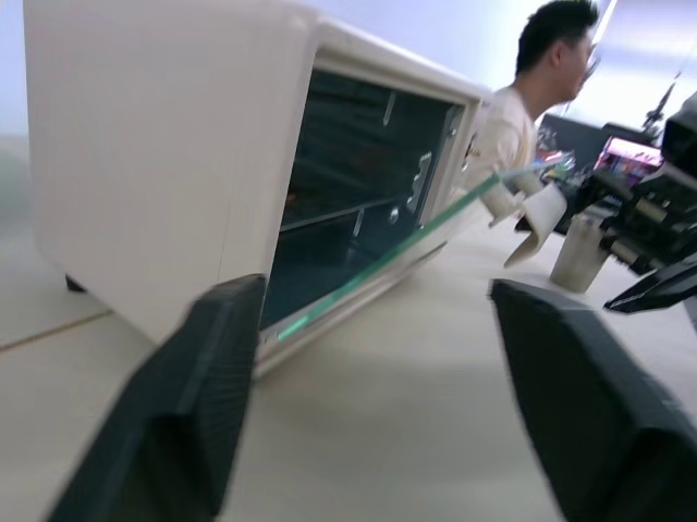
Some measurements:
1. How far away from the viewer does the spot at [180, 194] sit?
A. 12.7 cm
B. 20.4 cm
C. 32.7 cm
B.
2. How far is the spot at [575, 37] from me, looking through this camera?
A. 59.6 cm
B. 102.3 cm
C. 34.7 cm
B.
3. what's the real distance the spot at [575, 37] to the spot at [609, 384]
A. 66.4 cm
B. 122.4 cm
B.
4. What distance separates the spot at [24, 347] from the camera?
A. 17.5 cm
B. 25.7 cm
B.
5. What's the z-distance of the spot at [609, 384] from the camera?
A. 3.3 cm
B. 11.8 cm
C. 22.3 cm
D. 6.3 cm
D.
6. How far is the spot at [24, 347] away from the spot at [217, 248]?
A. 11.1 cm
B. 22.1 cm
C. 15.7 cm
C.
